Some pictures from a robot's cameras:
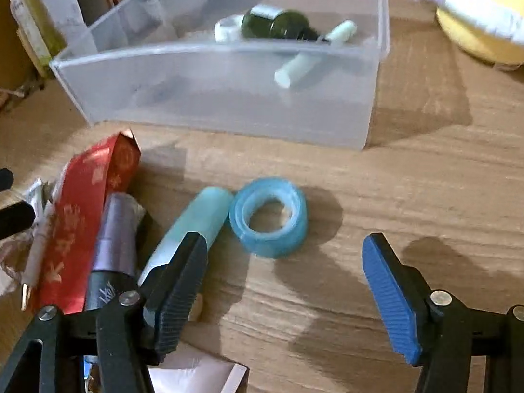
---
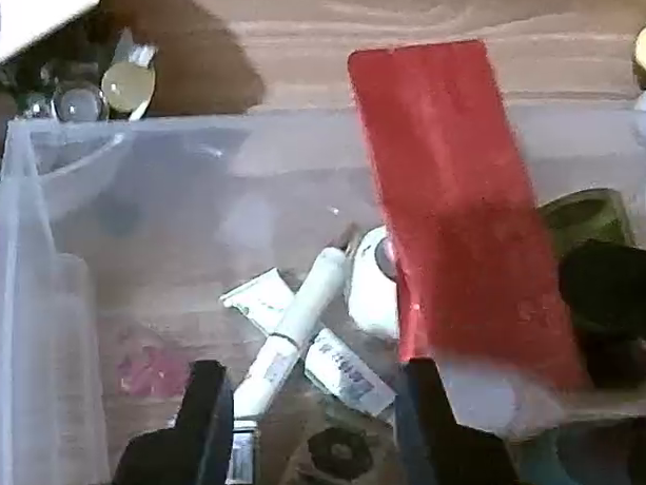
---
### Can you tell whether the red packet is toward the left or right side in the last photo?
right

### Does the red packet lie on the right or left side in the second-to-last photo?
left

